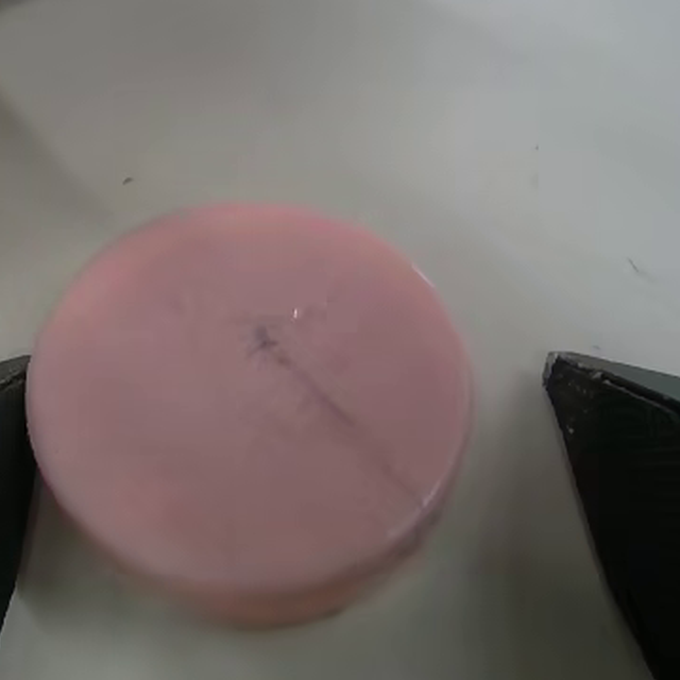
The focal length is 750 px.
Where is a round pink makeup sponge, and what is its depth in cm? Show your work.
Pixel: (250, 388)
Edge pixels: (60, 304), (441, 500)
Span in the image = √((441 - 60)² + (500 - 304)²) = 428 px
Actual span ≈ 5.0 cm
Distance from the camera = focal length · actual span / span in the image = 750 · 5.0 / 428 = 8.8 cm
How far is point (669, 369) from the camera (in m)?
0.100
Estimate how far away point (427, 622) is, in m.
0.083
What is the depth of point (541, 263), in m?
0.114
